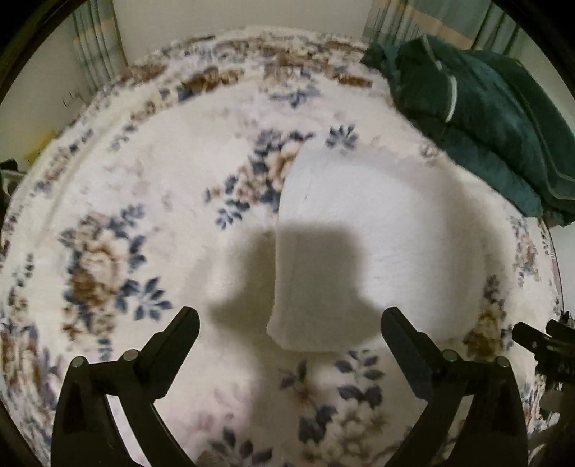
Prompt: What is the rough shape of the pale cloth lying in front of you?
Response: Roughly rectangular

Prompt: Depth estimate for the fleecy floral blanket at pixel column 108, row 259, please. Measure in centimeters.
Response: Approx. 19.7 cm

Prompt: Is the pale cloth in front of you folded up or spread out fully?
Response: Folded up

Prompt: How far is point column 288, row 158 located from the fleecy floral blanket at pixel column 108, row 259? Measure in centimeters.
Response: Approx. 27.0 cm

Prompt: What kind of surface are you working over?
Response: You are over a soft, pale fabric surface with a floral pattern.

